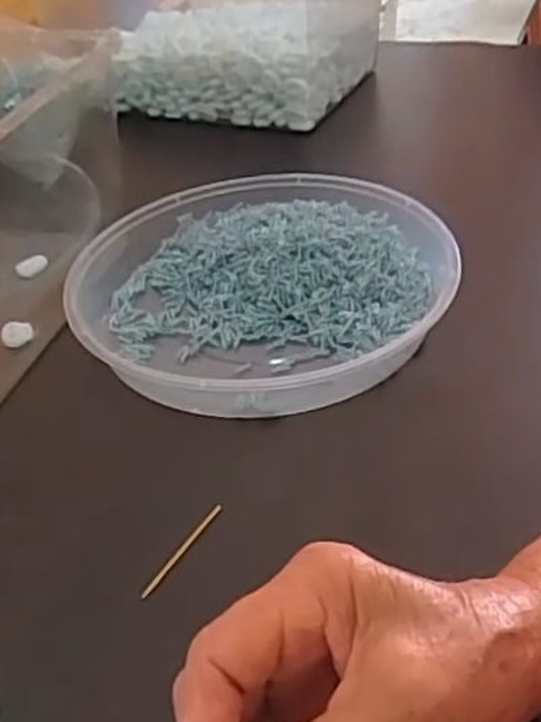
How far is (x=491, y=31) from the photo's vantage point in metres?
1.22

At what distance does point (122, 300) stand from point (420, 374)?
0.676 ft

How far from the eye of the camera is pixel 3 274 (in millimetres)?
578

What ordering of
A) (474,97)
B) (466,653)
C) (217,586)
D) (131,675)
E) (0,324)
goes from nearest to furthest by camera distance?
(466,653), (131,675), (217,586), (0,324), (474,97)

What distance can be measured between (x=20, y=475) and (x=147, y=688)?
0.15 metres

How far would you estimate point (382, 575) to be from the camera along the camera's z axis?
0.778 ft

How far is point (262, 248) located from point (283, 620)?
0.32 m

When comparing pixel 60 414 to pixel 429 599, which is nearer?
pixel 429 599

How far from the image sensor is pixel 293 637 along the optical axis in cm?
22.9

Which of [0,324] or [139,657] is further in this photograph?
[0,324]

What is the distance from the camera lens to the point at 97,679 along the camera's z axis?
323 mm

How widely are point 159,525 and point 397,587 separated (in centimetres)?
17.1

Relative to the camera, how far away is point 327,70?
72.8 cm

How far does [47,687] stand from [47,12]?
800 millimetres

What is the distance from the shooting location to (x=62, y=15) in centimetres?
91.8

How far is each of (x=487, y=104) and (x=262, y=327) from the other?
0.46 m

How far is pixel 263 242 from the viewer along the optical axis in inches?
20.31

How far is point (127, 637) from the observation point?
33.7 centimetres

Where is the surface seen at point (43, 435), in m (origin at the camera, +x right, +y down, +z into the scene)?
(-0.124, 0.041, 0.437)

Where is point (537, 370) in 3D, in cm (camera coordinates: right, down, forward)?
(15.0, 0.6, 44.9)

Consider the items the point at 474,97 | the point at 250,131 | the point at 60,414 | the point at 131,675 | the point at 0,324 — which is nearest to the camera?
the point at 131,675

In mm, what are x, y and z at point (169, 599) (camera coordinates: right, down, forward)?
(-45, 106, 351)

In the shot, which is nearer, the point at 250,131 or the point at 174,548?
the point at 174,548
